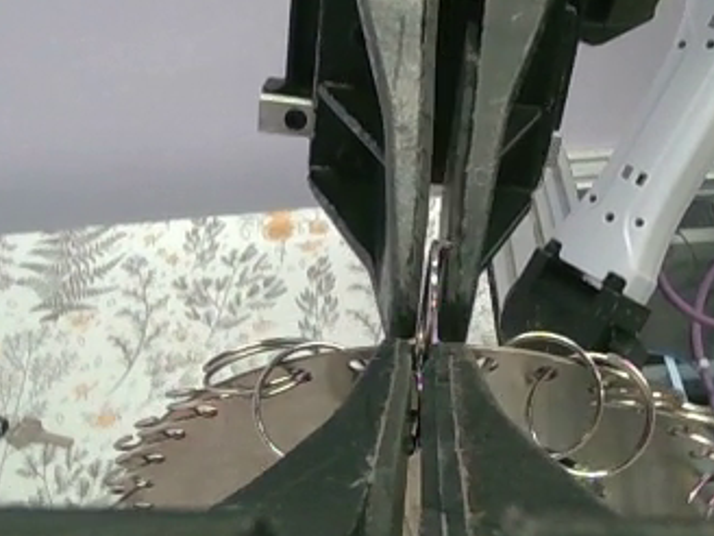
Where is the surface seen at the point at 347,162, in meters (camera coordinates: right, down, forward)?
(-0.002, -0.024, 0.194)

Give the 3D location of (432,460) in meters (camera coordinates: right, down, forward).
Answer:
(0.008, 0.021, 0.092)

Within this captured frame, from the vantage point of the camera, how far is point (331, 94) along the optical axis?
18.8 cm

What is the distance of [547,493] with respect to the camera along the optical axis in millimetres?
80

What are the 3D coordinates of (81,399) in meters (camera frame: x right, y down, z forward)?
(-0.217, 0.104, 0.694)

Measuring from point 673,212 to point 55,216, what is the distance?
641 millimetres

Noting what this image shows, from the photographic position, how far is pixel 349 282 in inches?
29.52

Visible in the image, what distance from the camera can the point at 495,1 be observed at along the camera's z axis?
0.552 ft

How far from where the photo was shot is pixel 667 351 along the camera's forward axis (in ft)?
2.130

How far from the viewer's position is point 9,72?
2.601 feet

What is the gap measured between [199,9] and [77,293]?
27.4 cm

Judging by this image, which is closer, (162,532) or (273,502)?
(162,532)

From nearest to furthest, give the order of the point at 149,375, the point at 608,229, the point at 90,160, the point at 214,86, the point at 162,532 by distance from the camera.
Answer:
the point at 162,532 < the point at 608,229 < the point at 149,375 < the point at 214,86 < the point at 90,160

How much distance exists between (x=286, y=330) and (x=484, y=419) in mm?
620

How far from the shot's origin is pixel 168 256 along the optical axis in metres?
0.804

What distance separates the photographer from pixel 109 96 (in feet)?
2.653

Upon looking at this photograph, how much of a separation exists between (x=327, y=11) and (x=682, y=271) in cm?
60.6

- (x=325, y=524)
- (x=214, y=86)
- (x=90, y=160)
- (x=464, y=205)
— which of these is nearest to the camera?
(x=325, y=524)

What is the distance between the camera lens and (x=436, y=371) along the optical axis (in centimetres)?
12.4

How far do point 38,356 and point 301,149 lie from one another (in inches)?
12.05

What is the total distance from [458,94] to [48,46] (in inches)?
26.70

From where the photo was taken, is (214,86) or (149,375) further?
(214,86)

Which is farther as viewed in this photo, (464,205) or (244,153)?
(244,153)
